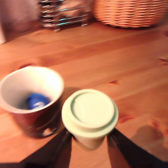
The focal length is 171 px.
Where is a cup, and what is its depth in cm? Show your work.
Pixel: (29, 98)
Opposite edges: (25, 132), (31, 66)
Size in pixels = sqrt((31 - 25)^2 + (132 - 66)^2) = 66 px
Real size ≈ 9.6 cm
Depth = focal length * real size / size in pixels = 171 * 9.6 / 66 = 24.9 cm
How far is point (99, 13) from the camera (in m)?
0.484
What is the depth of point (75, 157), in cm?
24.1
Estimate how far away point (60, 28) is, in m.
0.490
